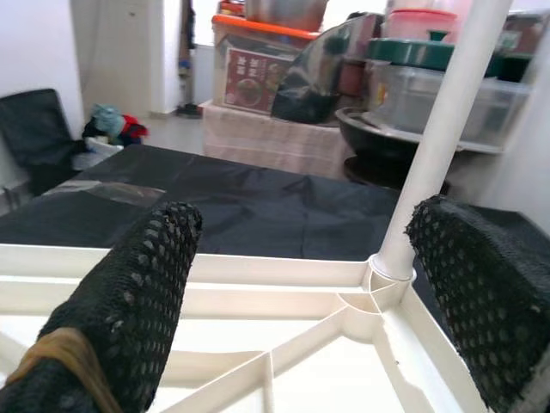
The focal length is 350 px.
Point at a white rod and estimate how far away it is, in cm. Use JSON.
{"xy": [392, 262], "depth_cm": 37.5}
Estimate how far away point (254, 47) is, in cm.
109.6
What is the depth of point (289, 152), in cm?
117.9
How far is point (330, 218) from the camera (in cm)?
55.3
